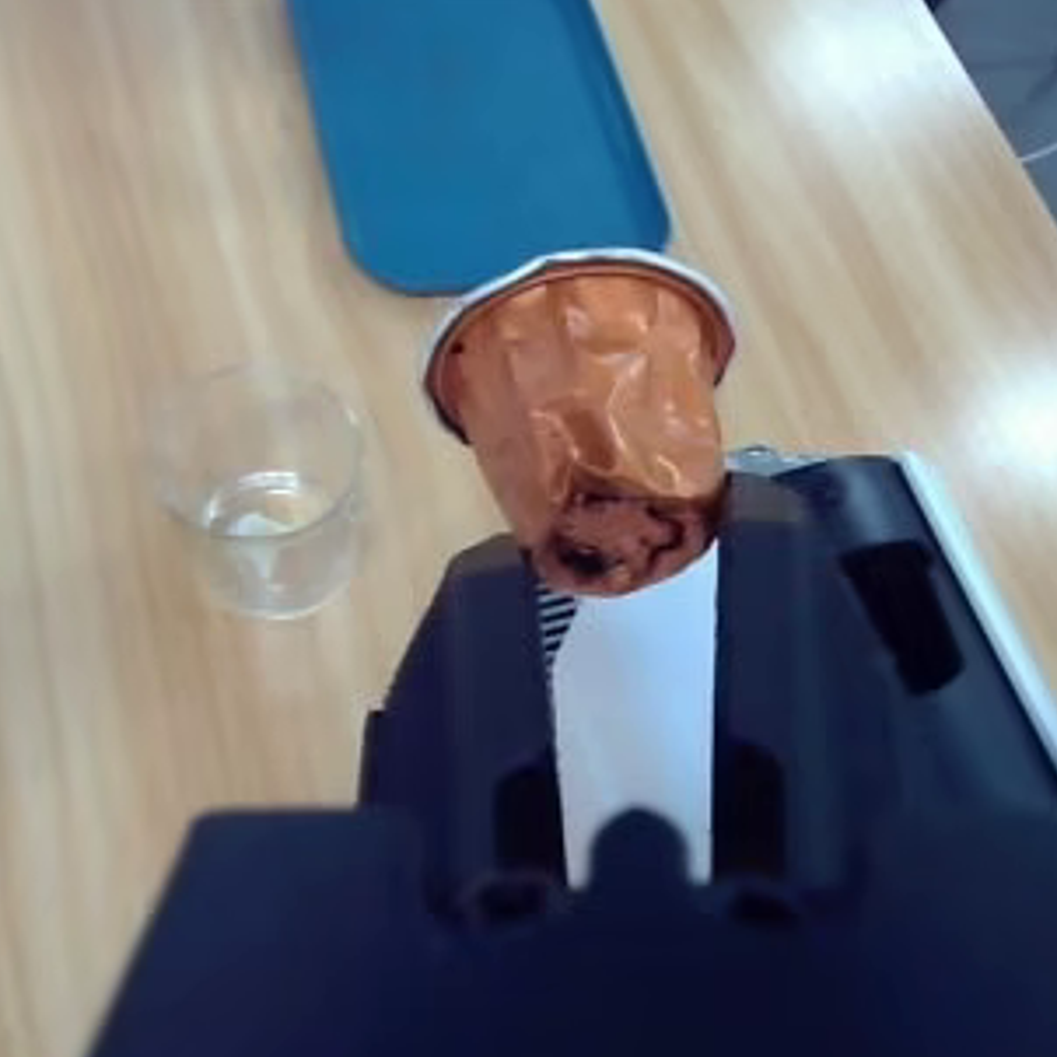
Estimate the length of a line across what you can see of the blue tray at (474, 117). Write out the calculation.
Actual span: about 16.8 cm
Opposite edges: (321, 134), (610, 66)
Span in pixels = sqrt((610 - 321)^2 + (134 - 66)^2) = 297 px
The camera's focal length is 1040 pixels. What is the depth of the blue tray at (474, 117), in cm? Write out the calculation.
Depth = focal length * actual span / span in pixels = 1040 * 16.8 / 297 = 58.8 cm
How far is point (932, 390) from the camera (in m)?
0.56
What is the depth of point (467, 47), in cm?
57.8
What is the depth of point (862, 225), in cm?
59.7
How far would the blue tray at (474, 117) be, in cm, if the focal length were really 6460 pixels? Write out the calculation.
Depth = focal length * actual span / span in pixels = 6460 * 16.8 / 297 = 365.4 cm
